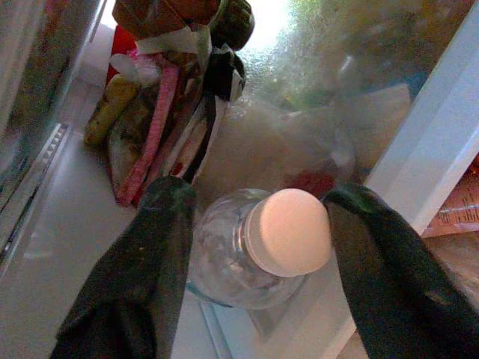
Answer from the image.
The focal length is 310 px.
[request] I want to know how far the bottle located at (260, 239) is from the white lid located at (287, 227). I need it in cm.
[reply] about 0.9 cm
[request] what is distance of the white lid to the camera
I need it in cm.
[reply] about 9.7 cm
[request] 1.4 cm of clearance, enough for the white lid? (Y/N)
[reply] N
